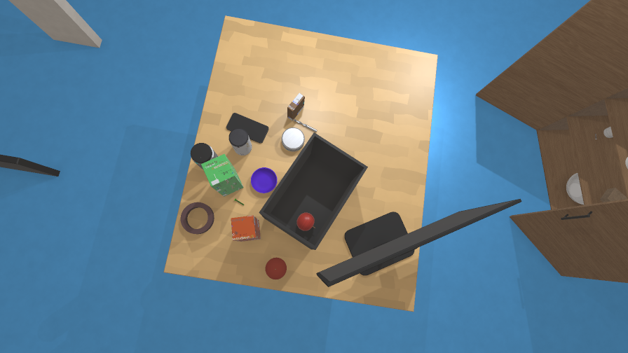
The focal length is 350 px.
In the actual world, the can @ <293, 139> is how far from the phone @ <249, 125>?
The distance is about 0.2 meters.

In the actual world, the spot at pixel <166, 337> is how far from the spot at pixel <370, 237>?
The distance is about 1.2 meters.

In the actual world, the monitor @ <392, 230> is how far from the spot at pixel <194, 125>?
The distance is about 1.3 meters.

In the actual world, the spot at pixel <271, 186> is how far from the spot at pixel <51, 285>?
The distance is about 1.4 meters.

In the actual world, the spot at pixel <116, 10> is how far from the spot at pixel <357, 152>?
The distance is about 1.8 meters.

